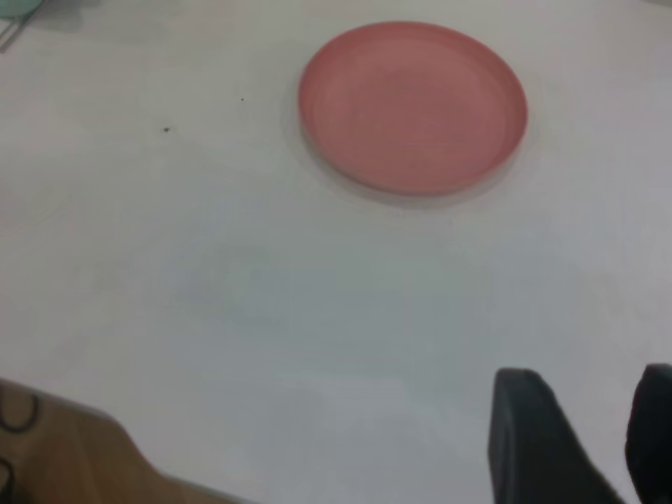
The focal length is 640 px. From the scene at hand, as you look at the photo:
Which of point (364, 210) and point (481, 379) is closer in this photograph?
point (481, 379)

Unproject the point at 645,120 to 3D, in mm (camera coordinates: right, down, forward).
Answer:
(291, -127, 596)

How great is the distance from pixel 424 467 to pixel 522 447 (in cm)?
34.8

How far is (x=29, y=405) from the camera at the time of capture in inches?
17.19

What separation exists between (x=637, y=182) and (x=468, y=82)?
175mm

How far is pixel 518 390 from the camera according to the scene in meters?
0.113

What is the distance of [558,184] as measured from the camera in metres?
0.553

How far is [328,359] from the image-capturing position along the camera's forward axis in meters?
0.461

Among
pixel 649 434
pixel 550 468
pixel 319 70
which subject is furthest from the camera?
pixel 319 70

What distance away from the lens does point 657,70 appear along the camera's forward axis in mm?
632

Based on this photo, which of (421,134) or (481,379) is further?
(421,134)

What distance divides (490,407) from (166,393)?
0.739ft

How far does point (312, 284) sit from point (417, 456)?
0.148 m

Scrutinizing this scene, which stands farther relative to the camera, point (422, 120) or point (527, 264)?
point (422, 120)

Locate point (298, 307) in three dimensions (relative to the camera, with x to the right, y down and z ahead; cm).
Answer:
(-2.4, 3.8, 48.2)

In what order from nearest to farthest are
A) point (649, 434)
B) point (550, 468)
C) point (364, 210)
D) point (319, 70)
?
point (550, 468) < point (649, 434) < point (364, 210) < point (319, 70)

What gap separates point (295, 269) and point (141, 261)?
119mm

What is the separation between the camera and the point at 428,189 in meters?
0.538

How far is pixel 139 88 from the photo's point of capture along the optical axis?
59.2 cm

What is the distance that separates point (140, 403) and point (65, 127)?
267 mm

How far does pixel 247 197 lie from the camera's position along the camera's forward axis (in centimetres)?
53.2

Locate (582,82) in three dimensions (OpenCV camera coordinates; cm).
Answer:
(24.2, -16.8, 61.9)

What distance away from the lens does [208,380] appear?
0.449 m
